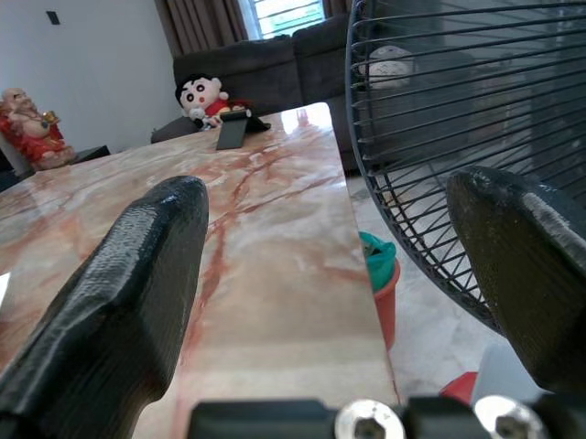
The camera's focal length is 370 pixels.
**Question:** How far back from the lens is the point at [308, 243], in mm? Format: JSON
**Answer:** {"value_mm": 353}

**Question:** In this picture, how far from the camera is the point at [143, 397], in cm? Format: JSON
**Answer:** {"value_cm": 6.4}

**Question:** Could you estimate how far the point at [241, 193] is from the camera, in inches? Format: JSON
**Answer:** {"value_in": 19.9}

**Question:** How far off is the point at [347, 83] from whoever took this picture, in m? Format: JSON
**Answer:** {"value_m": 0.210}

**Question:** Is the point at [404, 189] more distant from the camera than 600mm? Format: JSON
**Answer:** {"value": false}

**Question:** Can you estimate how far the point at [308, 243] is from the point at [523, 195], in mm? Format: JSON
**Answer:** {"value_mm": 285}

